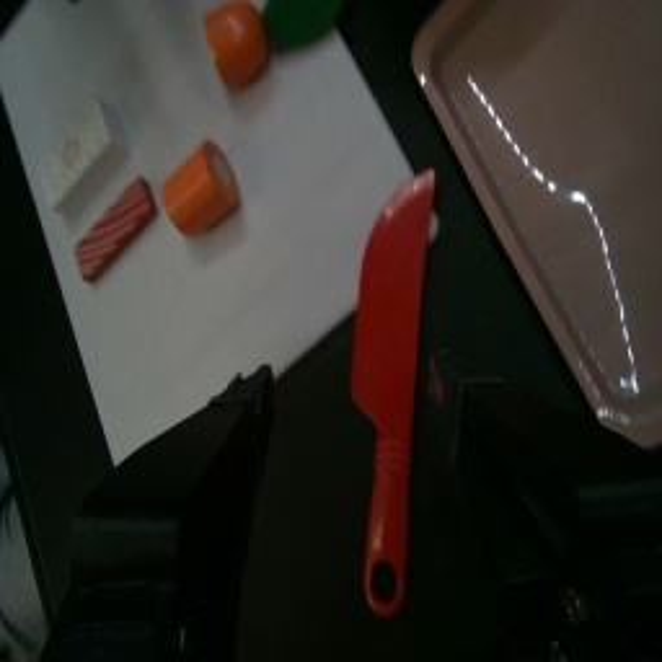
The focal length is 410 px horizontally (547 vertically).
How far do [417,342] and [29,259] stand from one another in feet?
1.156

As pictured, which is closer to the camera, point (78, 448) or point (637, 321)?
point (637, 321)

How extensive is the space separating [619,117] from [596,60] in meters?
0.029

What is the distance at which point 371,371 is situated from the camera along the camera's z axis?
0.252m

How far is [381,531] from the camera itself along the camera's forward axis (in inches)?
9.36

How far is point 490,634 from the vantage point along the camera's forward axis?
0.219 m

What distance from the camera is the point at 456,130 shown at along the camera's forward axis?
0.786ft

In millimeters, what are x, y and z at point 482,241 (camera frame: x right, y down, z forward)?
(88, -39, 240)

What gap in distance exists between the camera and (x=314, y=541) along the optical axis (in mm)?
256

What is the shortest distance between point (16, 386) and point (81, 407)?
79 mm

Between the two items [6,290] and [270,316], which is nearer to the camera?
[270,316]

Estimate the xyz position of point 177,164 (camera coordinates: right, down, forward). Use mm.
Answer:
(-123, -98, 319)

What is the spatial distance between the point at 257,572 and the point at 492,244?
0.216 m

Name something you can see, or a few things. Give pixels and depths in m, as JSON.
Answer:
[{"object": "salmon", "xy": [115, 228], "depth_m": 0.320}, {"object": "red plastic toy knife", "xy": [391, 363], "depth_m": 0.247}]

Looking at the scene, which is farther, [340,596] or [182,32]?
[182,32]

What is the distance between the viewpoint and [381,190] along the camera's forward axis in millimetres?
263

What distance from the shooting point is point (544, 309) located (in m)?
0.218

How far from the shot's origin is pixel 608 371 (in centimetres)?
21.2
